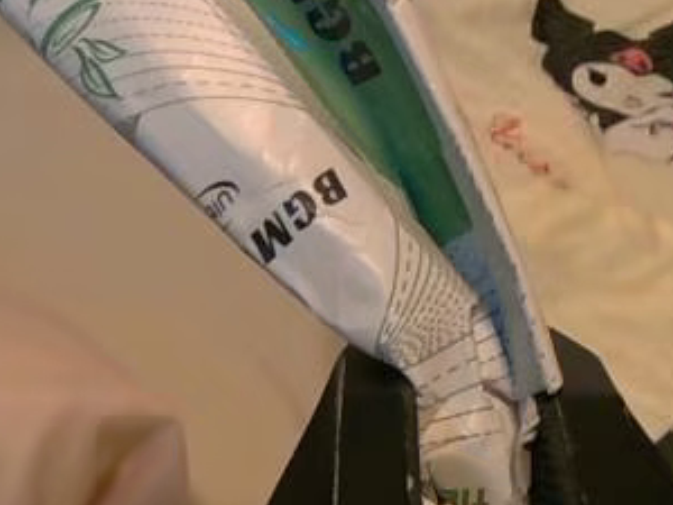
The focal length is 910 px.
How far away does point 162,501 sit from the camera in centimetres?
39.5

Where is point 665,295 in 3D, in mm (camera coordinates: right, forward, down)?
(182, 499, 24)

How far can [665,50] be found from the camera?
2.756 feet

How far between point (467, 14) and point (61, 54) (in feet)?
2.658

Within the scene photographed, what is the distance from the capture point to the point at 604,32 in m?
0.854

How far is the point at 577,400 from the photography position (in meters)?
0.084

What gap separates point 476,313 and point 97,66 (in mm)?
43

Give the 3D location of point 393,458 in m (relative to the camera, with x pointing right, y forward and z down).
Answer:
(0.005, 0.077, 0.017)

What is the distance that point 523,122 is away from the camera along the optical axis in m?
0.730

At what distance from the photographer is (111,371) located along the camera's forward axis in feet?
1.270

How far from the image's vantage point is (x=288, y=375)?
57.5cm

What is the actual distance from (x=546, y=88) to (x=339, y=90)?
0.712m

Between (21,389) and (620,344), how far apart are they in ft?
0.973

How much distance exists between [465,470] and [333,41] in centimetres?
4.5

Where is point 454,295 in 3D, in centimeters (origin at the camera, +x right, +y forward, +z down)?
(1.1, 8.6, 0.4)

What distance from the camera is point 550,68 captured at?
0.817m

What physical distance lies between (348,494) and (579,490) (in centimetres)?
1.9

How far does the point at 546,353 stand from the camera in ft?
0.284
